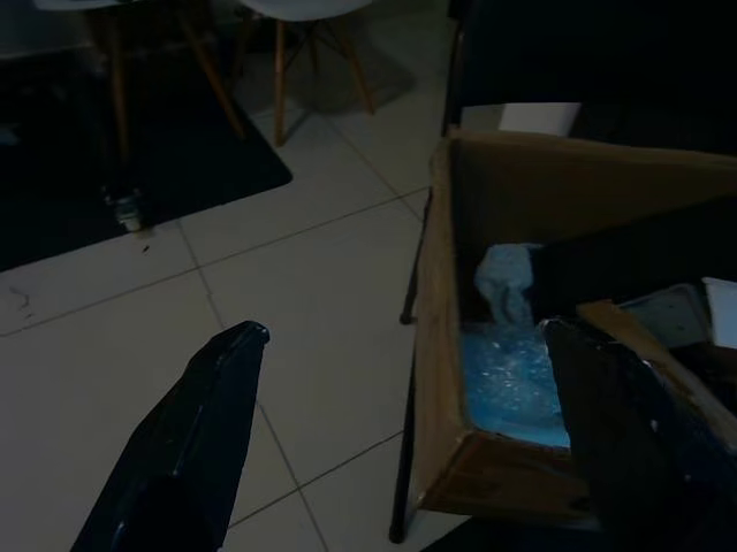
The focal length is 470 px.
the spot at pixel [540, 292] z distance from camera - 46.3 centimetres
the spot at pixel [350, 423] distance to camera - 87.6 centimetres
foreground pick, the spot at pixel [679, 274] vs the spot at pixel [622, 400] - the spot at pixel [622, 400]
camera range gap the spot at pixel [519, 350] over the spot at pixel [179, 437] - 31.3 centimetres
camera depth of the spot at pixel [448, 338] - 31.9 centimetres
